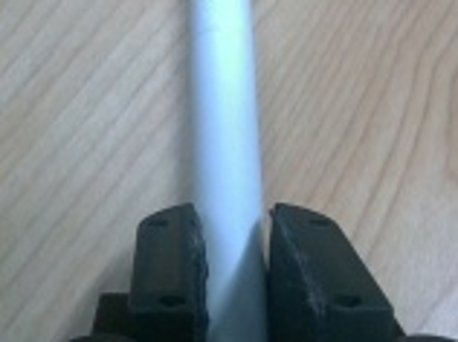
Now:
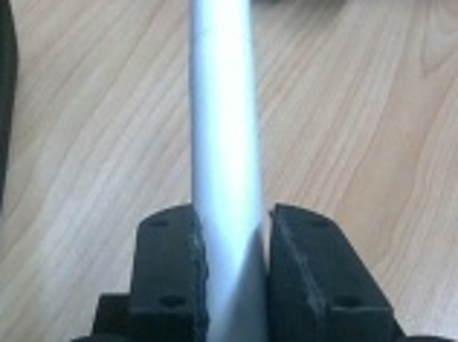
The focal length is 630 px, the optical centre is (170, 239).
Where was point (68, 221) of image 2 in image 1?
[21, 12]
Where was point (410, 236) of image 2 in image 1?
out of view
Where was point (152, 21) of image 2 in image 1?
out of view
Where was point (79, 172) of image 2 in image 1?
out of view
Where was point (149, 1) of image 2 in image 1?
out of view
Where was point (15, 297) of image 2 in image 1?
out of view
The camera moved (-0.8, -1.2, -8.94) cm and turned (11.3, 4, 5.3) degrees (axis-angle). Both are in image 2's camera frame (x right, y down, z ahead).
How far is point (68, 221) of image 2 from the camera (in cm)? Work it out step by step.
Match in image 1: (21, 12)
Lens distortion: small
With the camera's turn undone = (21, 12) rotated by (-11.3, -4, -5.3) degrees = (-32, 158)
Disparity in x = -32 - 68 = -100 px
Pixels from centre = -32 - 170 = -202 px
Depth = (focal length * move right - pixels from centre * move ahead) / disparity = (630 * (-0.8) - (-202) * (-8.94)) / (-100) = (-504 - 1805.88) / (-100) = -2309.88 / (-100) = 23.1 cm
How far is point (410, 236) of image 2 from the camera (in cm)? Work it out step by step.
Match in image 1: out of view, so can't triangulate
Depth by eye: about 22.8 cm
